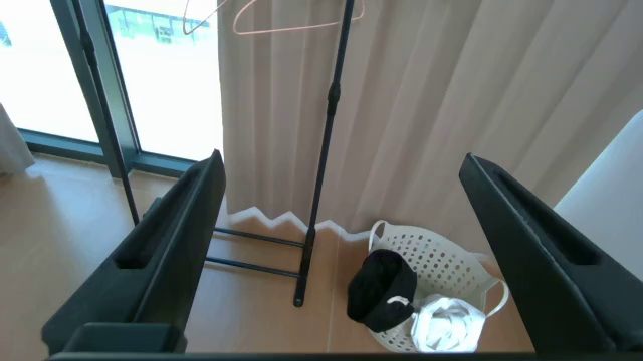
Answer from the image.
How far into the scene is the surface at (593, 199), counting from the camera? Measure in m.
About 1.168 m
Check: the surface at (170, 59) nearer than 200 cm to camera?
Yes
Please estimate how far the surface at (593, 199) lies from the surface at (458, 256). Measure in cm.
About 51.6 cm
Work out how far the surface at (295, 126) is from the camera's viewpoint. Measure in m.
About 1.291 m
